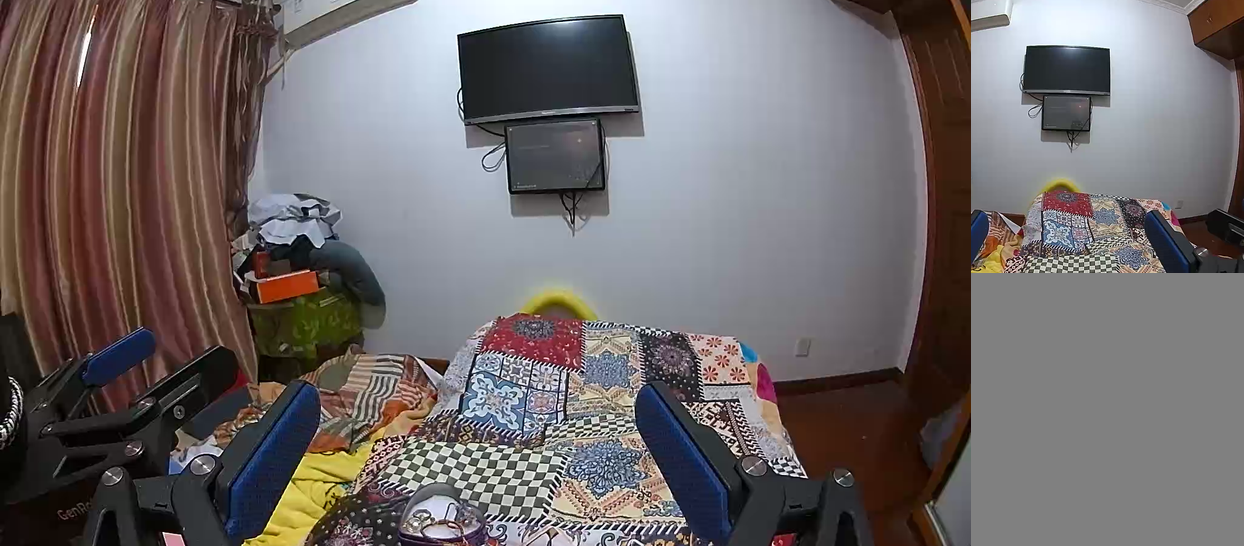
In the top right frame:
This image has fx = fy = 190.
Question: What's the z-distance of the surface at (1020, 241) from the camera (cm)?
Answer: It's roughly 63 cm from the lens.

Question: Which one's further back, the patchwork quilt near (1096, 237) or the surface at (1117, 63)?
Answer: It would be the surface at (1117, 63).

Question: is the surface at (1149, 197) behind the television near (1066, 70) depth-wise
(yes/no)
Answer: Yes.

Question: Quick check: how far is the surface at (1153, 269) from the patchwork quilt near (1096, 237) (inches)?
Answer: ~13 in

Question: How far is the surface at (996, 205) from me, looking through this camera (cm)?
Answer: Maybe 142 cm.

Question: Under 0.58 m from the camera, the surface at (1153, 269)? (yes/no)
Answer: Yes.

